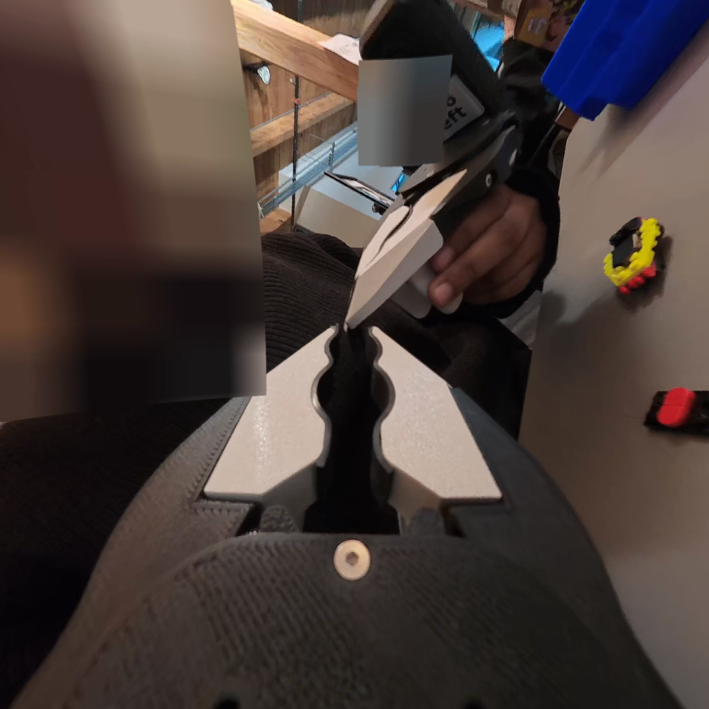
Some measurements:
the spot at <17, 489> observed depth: 0.192 metres
distance from the spot at <359, 533> to the spot at <618, 126>: 0.509 metres
sensor-to-spot at <417, 336> distance: 0.305 metres
the spot at <359, 533> z-depth: 0.206 metres
camera-nearest of the spot at <618, 126> and the spot at <583, 641>: the spot at <583, 641>
estimated 3D distance, the spot at <583, 641> to the spot at <17, 489>: 0.295 metres
the spot at <509, 349> range from camera: 0.297 metres
the spot at <423, 438> range from camera: 0.077 metres
